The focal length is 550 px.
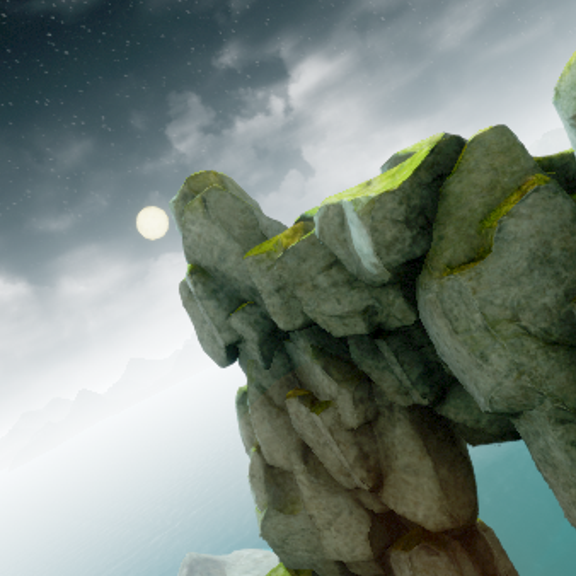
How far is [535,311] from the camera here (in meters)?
10.1

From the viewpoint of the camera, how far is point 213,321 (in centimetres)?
1729

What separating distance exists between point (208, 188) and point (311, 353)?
6.16 metres

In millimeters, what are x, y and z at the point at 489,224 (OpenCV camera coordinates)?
(3594, -1103, 10707)

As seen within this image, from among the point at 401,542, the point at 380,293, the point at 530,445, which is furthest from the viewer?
the point at 401,542

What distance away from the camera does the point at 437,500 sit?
1536cm

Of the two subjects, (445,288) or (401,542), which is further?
(401,542)

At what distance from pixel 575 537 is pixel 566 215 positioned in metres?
51.6

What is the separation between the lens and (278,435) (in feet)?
56.8

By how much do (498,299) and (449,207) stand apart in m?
2.15

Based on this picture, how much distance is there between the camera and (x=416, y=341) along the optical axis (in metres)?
13.3

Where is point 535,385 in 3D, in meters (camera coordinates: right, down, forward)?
(4.13, 1.71, 9.79)

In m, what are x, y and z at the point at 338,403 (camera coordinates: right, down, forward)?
(1.34, 3.28, 15.42)

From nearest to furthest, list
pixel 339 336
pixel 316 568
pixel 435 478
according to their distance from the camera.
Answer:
pixel 339 336 < pixel 435 478 < pixel 316 568

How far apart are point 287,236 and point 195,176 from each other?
5429 millimetres

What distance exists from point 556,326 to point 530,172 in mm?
2983

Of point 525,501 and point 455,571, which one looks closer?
point 455,571

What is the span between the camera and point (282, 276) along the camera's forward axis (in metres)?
13.8

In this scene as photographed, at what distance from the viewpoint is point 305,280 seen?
44.9 ft

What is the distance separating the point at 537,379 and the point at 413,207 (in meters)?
3.85

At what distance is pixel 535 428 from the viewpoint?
10.6 metres

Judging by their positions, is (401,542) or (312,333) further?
(401,542)

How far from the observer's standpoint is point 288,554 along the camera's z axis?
1877 cm
